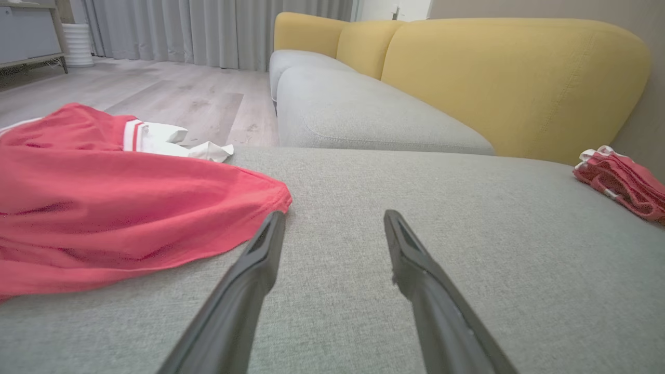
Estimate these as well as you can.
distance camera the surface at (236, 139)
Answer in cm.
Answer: Relative to the camera, the surface at (236, 139) sits at a depth of 130.9 centimetres.
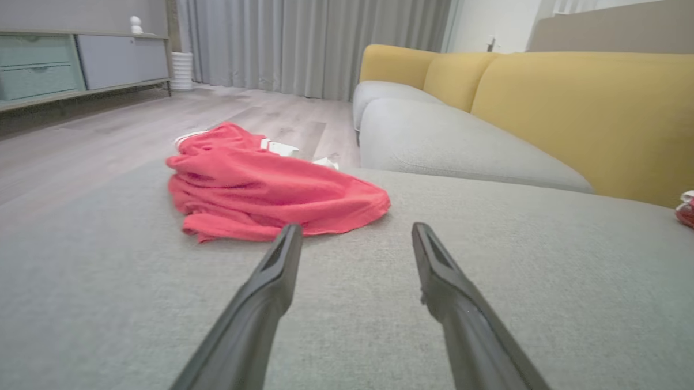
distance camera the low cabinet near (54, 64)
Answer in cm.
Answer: Relative to the camera, the low cabinet near (54, 64) sits at a depth of 153.3 centimetres.
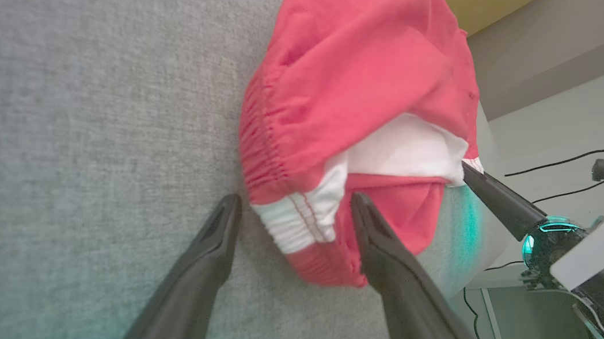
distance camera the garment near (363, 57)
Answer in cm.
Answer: Relative to the camera, the garment near (363, 57) sits at a depth of 11.4 centimetres.
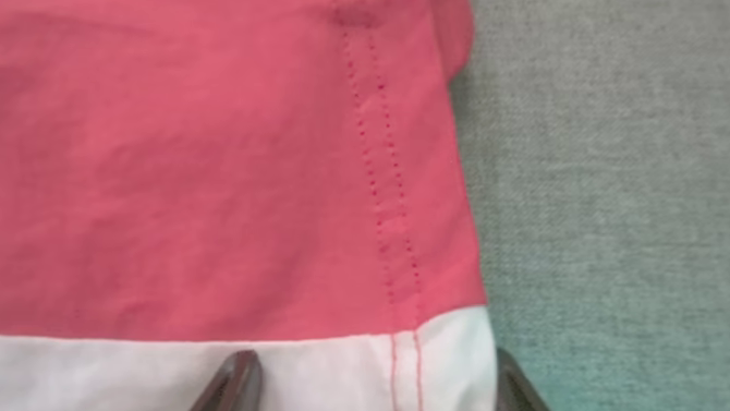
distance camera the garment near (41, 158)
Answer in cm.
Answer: Relative to the camera, the garment near (41, 158) sits at a depth of 11.0 centimetres.
